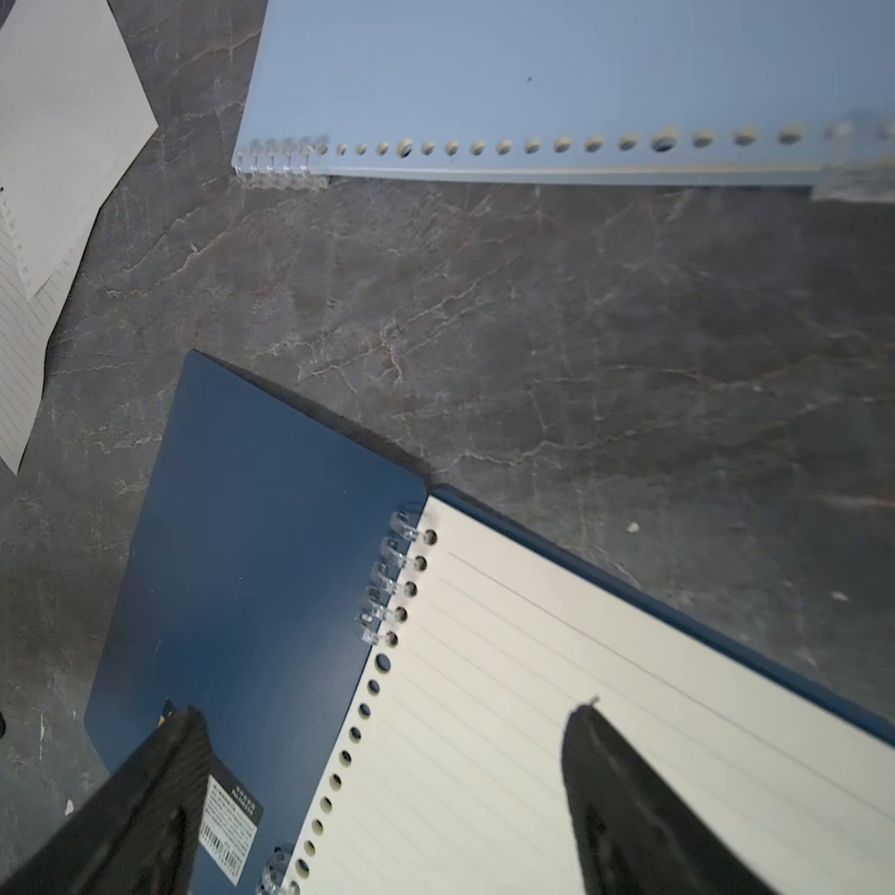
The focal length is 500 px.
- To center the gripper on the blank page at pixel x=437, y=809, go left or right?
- Right.
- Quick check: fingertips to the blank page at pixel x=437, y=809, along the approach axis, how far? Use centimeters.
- 3.9 centimeters.
